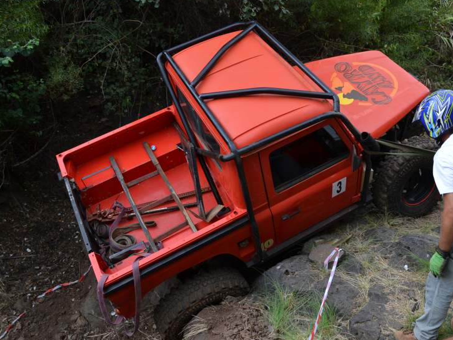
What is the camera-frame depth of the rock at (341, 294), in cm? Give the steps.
Edge pixels: (329, 290), (357, 306)
Real span across the view ≈ 25.2 cm
Span in the image = √((357 - 329)² + (306 - 290)²) = 32 px
Focal length ≈ 410 px
Depth = focal length × real span / span in the image = 410 × 25.2 / 32 = 322.9 cm
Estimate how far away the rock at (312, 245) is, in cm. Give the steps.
Edge pixels: (300, 252), (322, 237)
Real span across the view ≈ 25.3 cm
Span in the image = √((322 - 300)² + (252 - 237)²) = 27 px
Depth = focal length × real span / span in the image = 410 × 25.3 / 27 = 384.2 cm
